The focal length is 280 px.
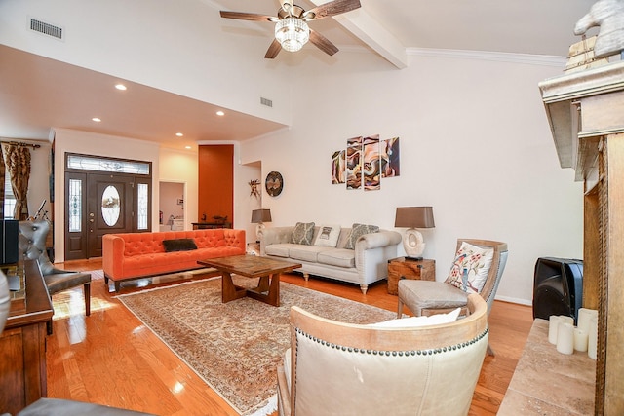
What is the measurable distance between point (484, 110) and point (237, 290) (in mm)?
3902

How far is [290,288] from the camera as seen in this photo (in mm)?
3984

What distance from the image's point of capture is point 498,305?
3.33 meters

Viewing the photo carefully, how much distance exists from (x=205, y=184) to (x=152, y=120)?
2.17 metres

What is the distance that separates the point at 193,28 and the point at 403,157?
4.08m

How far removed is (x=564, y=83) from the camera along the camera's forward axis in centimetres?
73

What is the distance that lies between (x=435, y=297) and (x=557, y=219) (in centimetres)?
211

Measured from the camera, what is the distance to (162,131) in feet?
21.5

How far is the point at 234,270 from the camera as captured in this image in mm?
3107

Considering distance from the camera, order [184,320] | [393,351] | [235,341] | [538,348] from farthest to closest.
[184,320] → [235,341] → [538,348] → [393,351]

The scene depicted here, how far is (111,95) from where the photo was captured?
4.53 m

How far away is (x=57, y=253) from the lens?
6219 mm

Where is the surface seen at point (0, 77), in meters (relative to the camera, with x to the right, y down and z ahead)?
(-4.36, -1.83, 3.93)

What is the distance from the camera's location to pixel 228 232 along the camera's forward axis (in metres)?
5.30

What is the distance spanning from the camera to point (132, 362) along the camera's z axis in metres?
2.07

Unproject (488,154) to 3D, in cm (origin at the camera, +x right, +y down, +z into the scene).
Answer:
(226, -68, 359)

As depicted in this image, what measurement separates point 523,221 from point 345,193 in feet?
8.77

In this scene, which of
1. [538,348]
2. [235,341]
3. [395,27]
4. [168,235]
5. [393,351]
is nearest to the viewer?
[393,351]

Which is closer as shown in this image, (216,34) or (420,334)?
(420,334)

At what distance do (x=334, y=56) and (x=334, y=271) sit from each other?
3865 millimetres

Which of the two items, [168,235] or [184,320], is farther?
[168,235]

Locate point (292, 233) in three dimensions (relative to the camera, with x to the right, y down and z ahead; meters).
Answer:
(-0.40, 0.50, 5.57)
